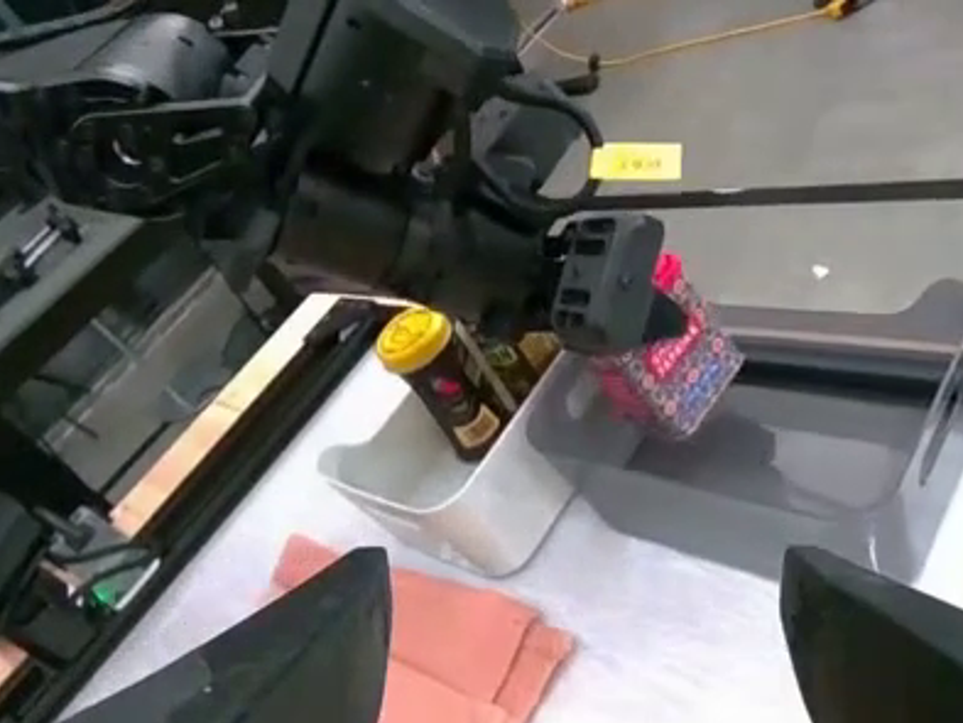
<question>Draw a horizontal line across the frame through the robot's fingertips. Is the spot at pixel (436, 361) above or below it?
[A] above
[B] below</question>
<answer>[A] above</answer>
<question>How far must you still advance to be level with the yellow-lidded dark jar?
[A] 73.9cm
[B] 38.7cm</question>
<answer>[B] 38.7cm</answer>
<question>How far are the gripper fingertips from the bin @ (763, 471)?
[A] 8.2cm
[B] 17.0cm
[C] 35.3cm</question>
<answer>[C] 35.3cm</answer>
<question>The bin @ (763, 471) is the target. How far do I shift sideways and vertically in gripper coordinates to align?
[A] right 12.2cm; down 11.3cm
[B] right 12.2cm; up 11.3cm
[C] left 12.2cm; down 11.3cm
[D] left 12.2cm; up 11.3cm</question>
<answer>[A] right 12.2cm; down 11.3cm</answer>
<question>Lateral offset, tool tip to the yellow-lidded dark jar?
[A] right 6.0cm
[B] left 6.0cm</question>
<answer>[B] left 6.0cm</answer>
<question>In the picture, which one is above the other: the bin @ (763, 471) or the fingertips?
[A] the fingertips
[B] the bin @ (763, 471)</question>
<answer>[B] the bin @ (763, 471)</answer>
